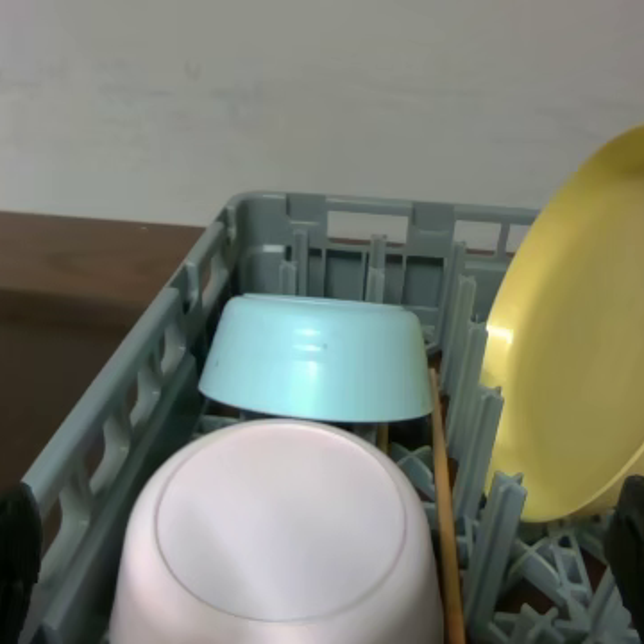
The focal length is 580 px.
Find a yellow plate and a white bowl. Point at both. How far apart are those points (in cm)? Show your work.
Yellow plate: at (625, 301), depth ≈ 26.5 cm
White bowl: at (278, 551), depth ≈ 17.4 cm
Offset in the image plane ≈ 17.2 cm
Depth offset = 26.5 − 17.4 = 9.1 cm
Total distance = √(offset in the image plane² + depth offset²) = √(17.2² + 9.1²) = 19.5 cm
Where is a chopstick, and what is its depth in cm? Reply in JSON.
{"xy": [449, 557], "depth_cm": 26.1}
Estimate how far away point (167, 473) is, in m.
0.200
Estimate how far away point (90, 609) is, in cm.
21.3
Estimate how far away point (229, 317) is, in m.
0.275
